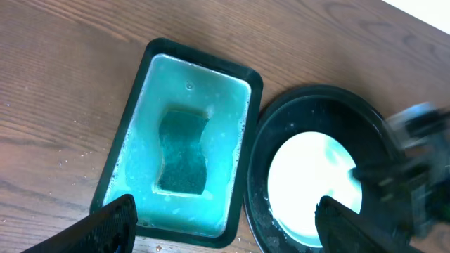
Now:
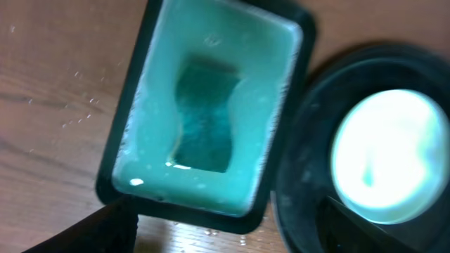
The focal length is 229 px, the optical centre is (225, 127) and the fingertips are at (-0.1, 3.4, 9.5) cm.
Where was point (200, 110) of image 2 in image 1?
[178, 143]
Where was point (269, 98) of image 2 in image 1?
[233, 134]
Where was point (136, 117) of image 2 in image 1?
[126, 153]
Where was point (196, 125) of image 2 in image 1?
[176, 156]
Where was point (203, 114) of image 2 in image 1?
[181, 146]
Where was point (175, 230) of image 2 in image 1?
out of view
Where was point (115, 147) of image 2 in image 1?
[107, 179]
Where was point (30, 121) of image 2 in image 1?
[30, 161]
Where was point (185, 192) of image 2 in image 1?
[168, 218]
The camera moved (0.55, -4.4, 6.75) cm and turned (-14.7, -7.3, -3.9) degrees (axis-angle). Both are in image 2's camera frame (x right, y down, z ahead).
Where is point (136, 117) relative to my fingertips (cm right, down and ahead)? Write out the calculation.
Same point in image 1: (126, 153)
Lens distortion: small
Without the rotation = (126, 153) rotated by (14.7, 7.3, 3.9) degrees = (159, 88)
Shift in y = 88 − 117 = -29 px
Pixels from centre = 88 − 127 = -39 px
Depth = (focal length × move down − pixels from centre × move ahead) / shift = (229 × (-4.4) − (-39) × 6.75) / (-29) = (-1007.6 − (-263.25)) / (-29) = -744.35 / (-29) = 25.7 cm
Right of the camera = (x − centre x) × depth / focal length = (136 − 225) × 25.7 / 229 = -10.0 cm
Down from the camera = (y − centre y) × depth / focal length = (117 − 127) × 25.7 / 229 = -1.1 cm
Offset = (right, down, depth) − fingertips = (-10.0, -1.1, 25.7) − (-0.1, 3.4, 9.5) = (-9.9, -4.5, 16.2) cm
Between the fingers? no
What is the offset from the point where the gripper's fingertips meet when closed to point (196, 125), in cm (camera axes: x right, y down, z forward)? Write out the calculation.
Same point in image 1: (176, 156)
Lens distortion: small
Without the rotation = (176, 156) rotated by (14.7, 7.3, 3.9) degrees = (206, 95)
Shift in y = 95 − 125 = -30 px
Pixels from centre = 95 − 127 = -32 px
Depth = (focal length × move down − pixels from centre × move ahead) / shift = (229 × (-4.4) − (-32) × 6.75) / (-30) = (-1007.6 − (-216)) / (-30) = -791.6 / (-30) = 26.4 cm
Right of the camera = (x − centre x) × depth / focal length = (196 − 225) × 26.4 / 229 = -3.3 cm
Down from the camera = (y − centre y) × depth / focal length = (125 − 127) × 26.4 / 229 = -0.2 cm
Offset = (right, down, depth) − fingertips = (-3.3, -0.2, 26.4) − (-0.1, 3.4, 9.5) = (-3.2, -3.6, 16.9) cm
Between the fingers? no
